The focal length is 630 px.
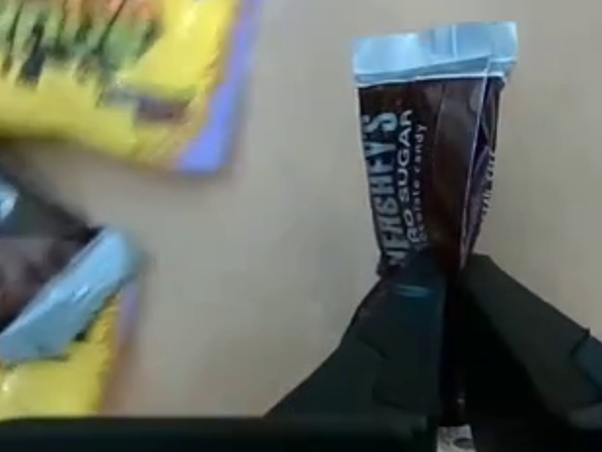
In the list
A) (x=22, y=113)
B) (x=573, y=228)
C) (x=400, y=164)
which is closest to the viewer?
(x=400, y=164)

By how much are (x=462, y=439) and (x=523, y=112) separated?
68 millimetres

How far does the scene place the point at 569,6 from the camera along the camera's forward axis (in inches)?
5.08

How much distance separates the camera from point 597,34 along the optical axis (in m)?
0.127

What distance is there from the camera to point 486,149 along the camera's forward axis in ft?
0.297

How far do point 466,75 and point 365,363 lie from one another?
0.143 ft

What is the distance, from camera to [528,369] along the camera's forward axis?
2.58 inches

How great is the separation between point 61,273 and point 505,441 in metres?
0.101

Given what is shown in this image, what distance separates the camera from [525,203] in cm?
12.6

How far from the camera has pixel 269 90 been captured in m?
0.144

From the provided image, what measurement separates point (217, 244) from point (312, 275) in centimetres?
2.2

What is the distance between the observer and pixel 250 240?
0.140 metres

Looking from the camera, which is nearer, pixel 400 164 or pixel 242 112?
pixel 400 164

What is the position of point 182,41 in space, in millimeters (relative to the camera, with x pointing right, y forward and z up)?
(-26, 147, 42)

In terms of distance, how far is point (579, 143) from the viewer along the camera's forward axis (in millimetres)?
125

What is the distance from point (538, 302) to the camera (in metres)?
0.082

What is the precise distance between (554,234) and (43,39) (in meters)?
0.119

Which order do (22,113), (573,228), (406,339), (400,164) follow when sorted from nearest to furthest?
(406,339) → (400,164) → (573,228) → (22,113)

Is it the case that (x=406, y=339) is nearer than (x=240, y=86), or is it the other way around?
(x=406, y=339)

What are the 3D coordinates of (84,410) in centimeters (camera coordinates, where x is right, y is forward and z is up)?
(-4.2, 13.7, -3.6)

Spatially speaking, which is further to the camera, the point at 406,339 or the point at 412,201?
the point at 412,201

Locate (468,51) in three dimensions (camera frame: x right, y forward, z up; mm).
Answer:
(24, 87, 25)

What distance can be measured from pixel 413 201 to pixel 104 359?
3.08 inches
